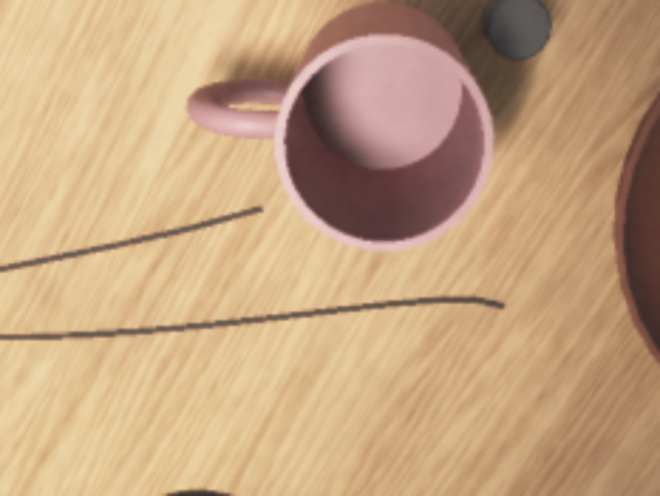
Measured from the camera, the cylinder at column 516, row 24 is 0.460 m away.
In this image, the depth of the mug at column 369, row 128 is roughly 0.502 m.
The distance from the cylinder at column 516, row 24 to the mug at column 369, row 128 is 0.079 m.
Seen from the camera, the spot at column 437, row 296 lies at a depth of 0.527 m.
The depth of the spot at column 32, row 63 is 0.504 m.
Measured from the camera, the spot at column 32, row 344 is 0.541 m away.
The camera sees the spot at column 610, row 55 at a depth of 0.493 m.
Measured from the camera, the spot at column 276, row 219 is 0.519 m away.
